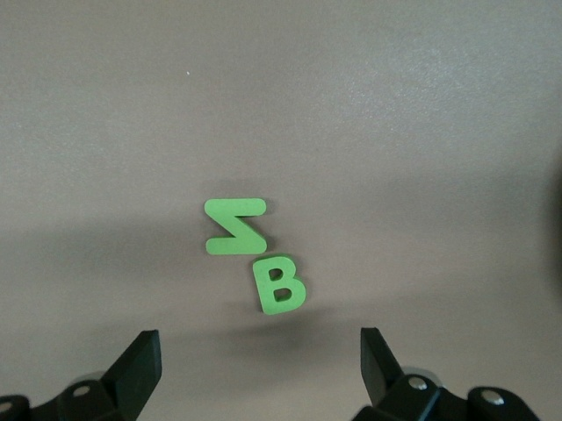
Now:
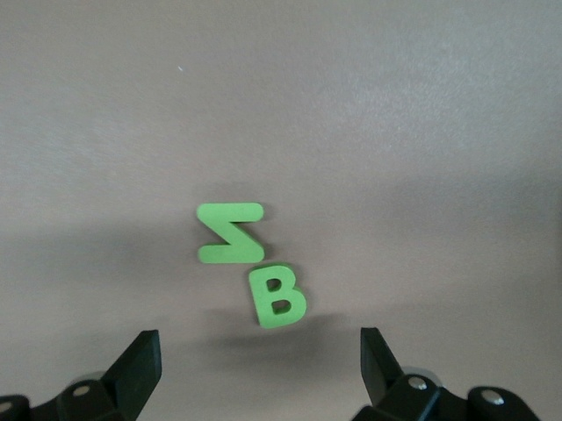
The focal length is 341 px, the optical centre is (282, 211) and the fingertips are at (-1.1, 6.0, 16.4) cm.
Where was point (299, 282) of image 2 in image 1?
[299, 272]
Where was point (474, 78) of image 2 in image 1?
[461, 82]
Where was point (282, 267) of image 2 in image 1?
[283, 258]
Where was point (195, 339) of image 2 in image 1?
[202, 325]
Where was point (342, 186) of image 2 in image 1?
[339, 182]
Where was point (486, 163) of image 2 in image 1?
[473, 161]
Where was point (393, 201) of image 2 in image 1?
[386, 196]
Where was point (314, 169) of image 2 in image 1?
[313, 167]
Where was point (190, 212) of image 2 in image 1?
[197, 207]
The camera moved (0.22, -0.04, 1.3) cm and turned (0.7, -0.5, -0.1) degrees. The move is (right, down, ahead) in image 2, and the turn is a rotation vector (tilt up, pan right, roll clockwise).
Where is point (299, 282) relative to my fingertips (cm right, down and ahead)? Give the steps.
Same point in image 1: (299, 272)
Lens distortion: small
Corrected for the turn = (299, 272) rotated by (-0.7, 0.5, 0.1) degrees = (302, 276)
Disparity in y = 276 - 282 = -6 px, too small to triangulate
Depth by eye ~ 17.7 cm
Right of the camera = (x - centre x) * depth / focal length = (299 - 282) * 17.7 / 341 = 0.9 cm
Down from the camera = (y - centre y) * depth / focal length = (282 - 211) * 17.7 / 341 = 3.7 cm
Offset = (right, down, depth) - fingertips = (0.9, 3.7, 17.7) - (-1.1, 6.0, 16.4) = (2.0, -2.3, 1.3) cm
Between the fingers? no
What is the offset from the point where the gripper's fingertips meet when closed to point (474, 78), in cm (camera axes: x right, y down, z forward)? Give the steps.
Same point in image 1: (461, 82)
Lens distortion: small
Corrected for the turn = (461, 82) rotated by (-0.7, 0.5, 0.1) degrees = (464, 86)
Disparity in x = 464 - 474 = -10 px
Pixels from centre = 464 - 282 = 182 px
Depth = (focal length * move right - pixels from centre * move ahead) / disparity = (341 * 0.22 - 182 * 1.3) / (-10) = (75.02 - 236.6) / (-10) = -161.58 / (-10) = 16.2 cm
Right of the camera = (x - centre x) * depth / focal length = (474 - 282) * 16.2 / 341 = 9.1 cm
Down from the camera = (y - centre y) * depth / focal length = (78 - 211) * 16.2 / 341 = -6.3 cm
Offset = (right, down, depth) - fingertips = (9.1, -6.3, 16.2) - (-1.1, 6.0, 16.4) = (10.2, -12.3, -0.2) cm
Between the fingers? no
